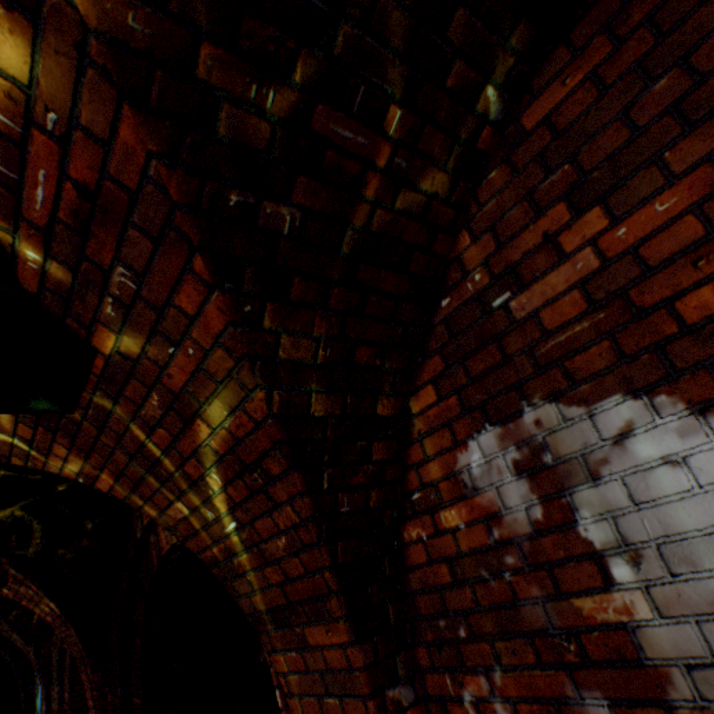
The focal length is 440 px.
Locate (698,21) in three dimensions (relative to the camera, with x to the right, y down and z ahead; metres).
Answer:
(0.87, -0.85, 1.23)

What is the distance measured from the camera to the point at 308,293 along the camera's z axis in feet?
4.73

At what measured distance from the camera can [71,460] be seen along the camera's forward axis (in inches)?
89.3

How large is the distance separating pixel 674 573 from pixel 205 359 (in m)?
1.45

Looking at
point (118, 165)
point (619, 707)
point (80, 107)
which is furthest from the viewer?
point (619, 707)

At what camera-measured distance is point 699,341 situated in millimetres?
1143

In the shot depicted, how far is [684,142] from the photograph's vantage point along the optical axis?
122 cm

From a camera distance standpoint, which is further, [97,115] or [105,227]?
[105,227]

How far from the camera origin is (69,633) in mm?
4910

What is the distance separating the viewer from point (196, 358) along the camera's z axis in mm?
1443

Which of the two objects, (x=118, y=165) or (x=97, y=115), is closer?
(x=97, y=115)

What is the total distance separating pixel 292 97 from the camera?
47.0 inches

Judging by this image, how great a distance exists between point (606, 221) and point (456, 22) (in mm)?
708

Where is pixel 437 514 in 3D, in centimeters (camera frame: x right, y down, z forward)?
(31, 62, 169)

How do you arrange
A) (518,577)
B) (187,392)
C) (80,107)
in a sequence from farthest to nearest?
1. (187,392)
2. (518,577)
3. (80,107)

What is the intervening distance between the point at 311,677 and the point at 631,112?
7.43ft

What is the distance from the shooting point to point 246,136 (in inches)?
46.1

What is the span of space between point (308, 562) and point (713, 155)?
5.65 feet

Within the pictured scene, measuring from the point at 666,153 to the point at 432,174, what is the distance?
652 mm

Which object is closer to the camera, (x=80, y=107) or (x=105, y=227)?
(x=80, y=107)

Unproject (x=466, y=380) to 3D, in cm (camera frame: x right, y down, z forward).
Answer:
(40, 9, 165)

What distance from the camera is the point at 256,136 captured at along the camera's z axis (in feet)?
3.89

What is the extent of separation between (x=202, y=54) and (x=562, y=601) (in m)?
1.75
